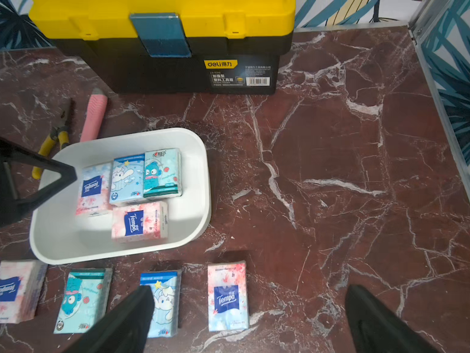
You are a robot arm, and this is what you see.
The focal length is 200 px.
- Does moving the teal cartoon pack at (161, 160) to the image centre require increasing its x-coordinate? Return JSON.
- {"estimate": "yes"}
- If the gripper ignored the item closer to the image's top edge, which of the teal cartoon pack at (161, 160) or the light blue cartoon pack at (163, 282) would it pick? Return JSON.
- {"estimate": "the light blue cartoon pack"}
- Does the light blue cartoon pack at (163, 282) appear somewhere other than right of the photo's centre? Return JSON.
- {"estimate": "yes"}
